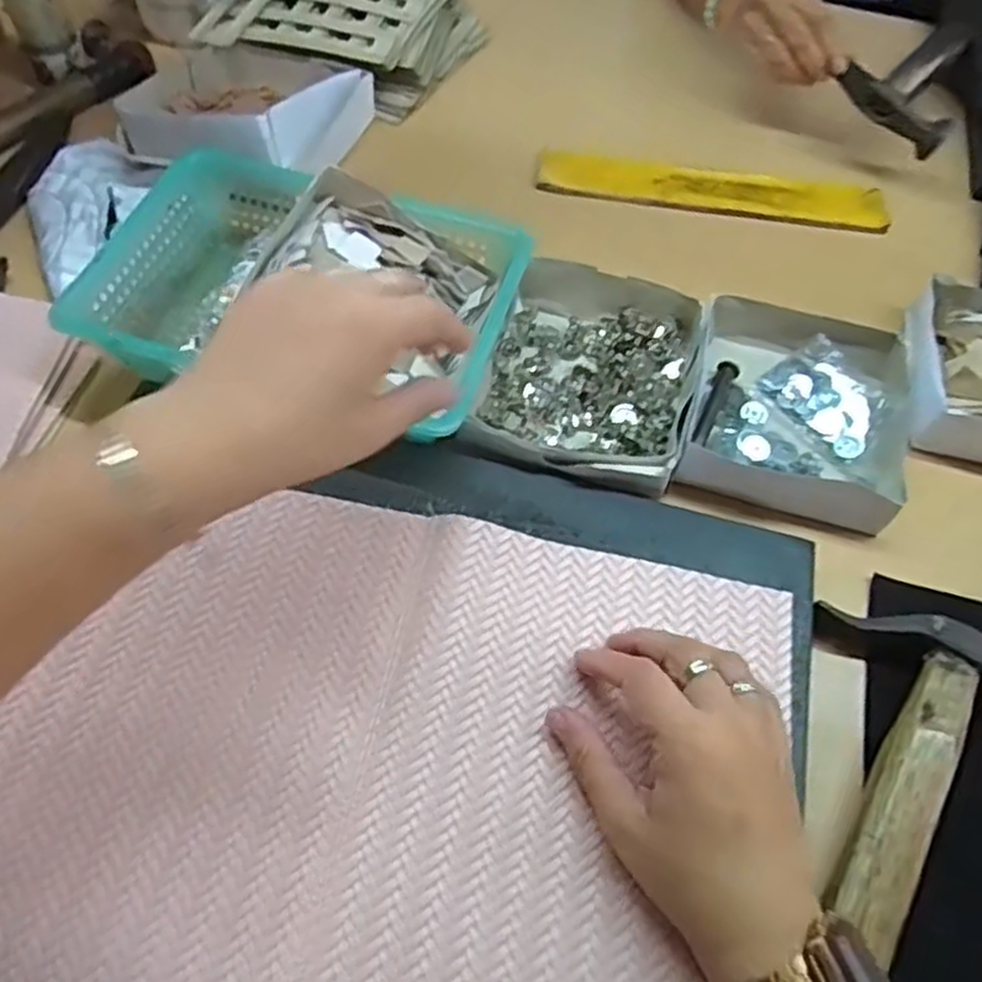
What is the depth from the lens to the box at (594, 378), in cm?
49.7
